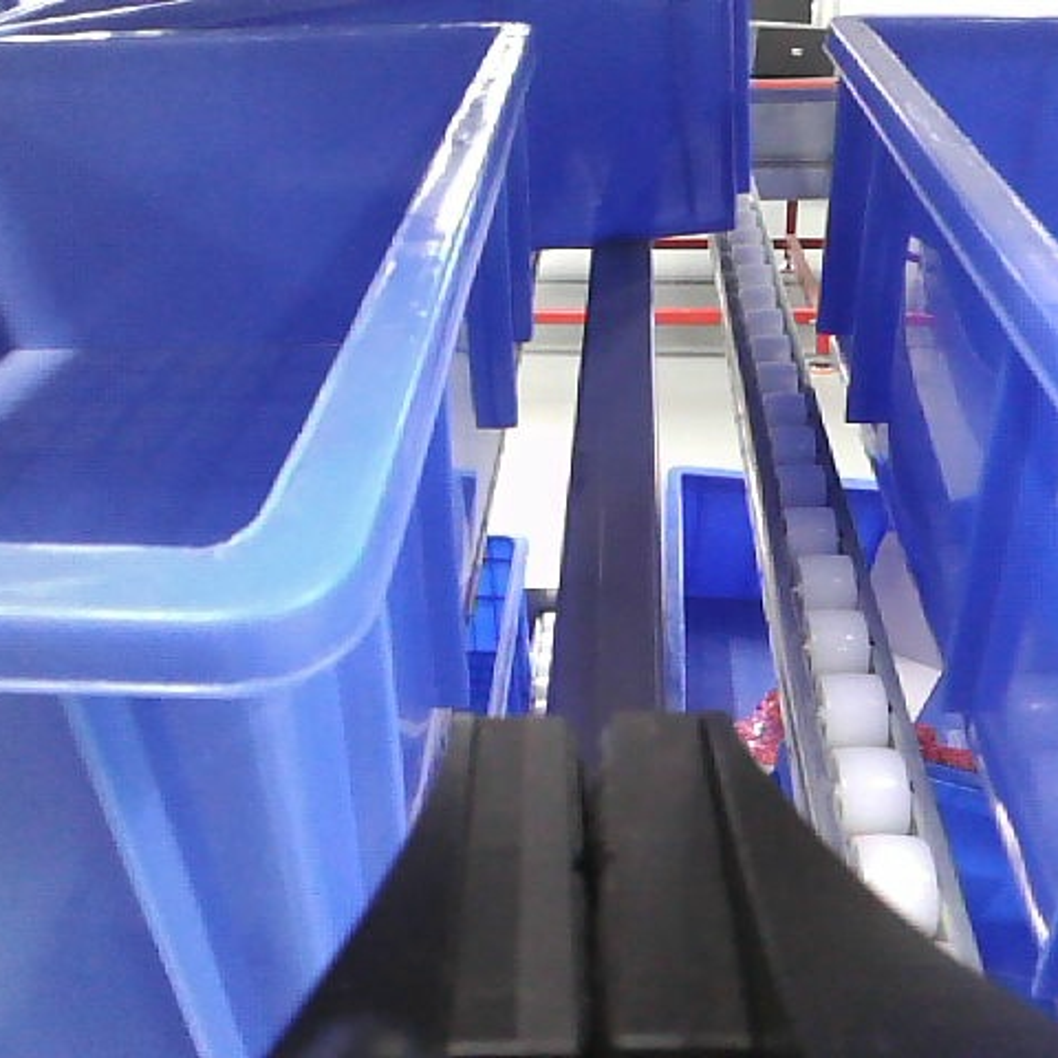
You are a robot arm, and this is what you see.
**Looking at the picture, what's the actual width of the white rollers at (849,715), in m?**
0.023

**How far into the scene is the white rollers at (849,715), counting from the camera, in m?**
0.395

